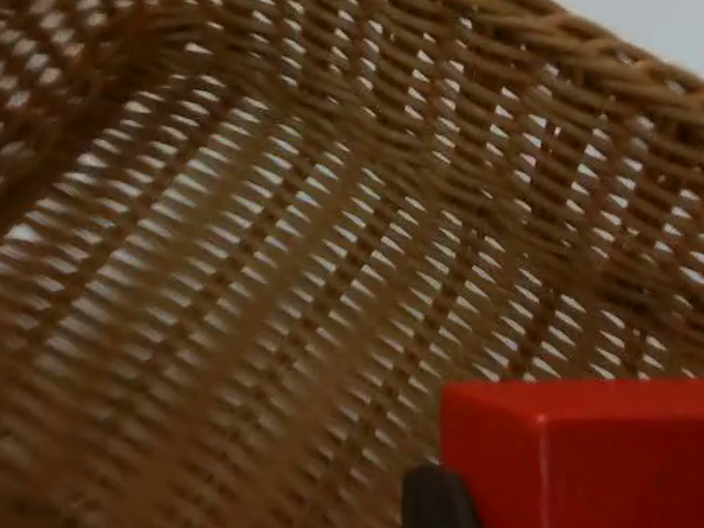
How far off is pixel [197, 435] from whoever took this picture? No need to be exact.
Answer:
Looks like 273 mm.
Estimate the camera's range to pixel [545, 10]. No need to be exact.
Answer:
I'd estimate 251 mm.
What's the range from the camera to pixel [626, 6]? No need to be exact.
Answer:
It's about 467 mm away.
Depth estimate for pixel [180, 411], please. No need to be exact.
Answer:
Around 276 mm.
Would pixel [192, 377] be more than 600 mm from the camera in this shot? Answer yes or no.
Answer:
no
